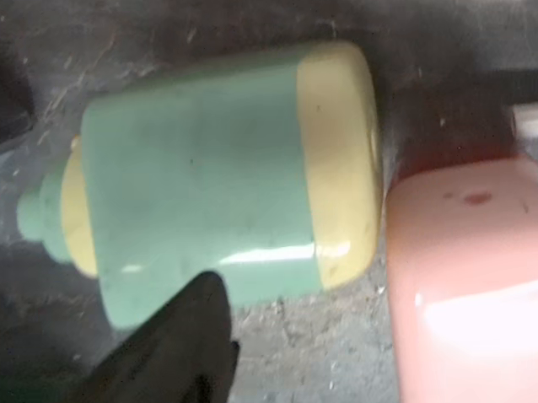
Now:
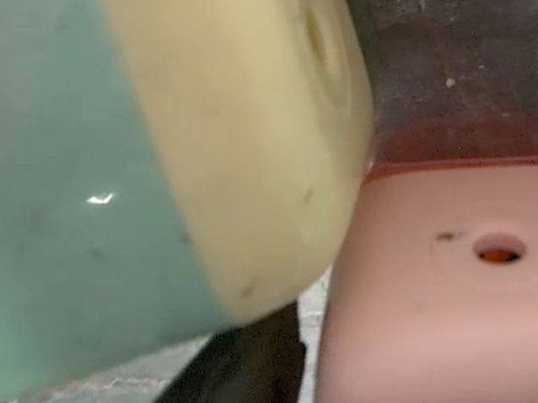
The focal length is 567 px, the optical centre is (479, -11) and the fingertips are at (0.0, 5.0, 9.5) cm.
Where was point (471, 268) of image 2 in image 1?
[462, 207]
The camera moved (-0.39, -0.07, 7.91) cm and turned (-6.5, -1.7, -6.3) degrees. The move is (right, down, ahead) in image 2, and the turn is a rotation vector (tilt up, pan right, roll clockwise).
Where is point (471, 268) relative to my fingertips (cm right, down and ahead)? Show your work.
Same point in image 1: (462, 207)
Lens distortion: small
With the camera's turn undone = (462, 207) rotated by (6.5, 1.7, 6.3) degrees = (460, 134)
Disparity in y = 134 - 268 = -134 px
Pixels from centre = 134 - (-11) = 145 px
Depth = (focal length * move down - pixels from centre * move ahead) / disparity = (567 * (-0.07) - 145 * 7.91) / (-134) = (-39.69 - 1146.95) / (-134) = -1186.64 / (-134) = 8.9 cm
Right of the camera ~ -0.1 cm
Down from the camera ~ 4.1 cm
Offset = (right, down, depth) - fingertips = (-0.1, 4.1, 8.9) - (0.0, 5.0, 9.5) = (-0.1, -0.9, -0.6) cm
Between the fingers? maybe
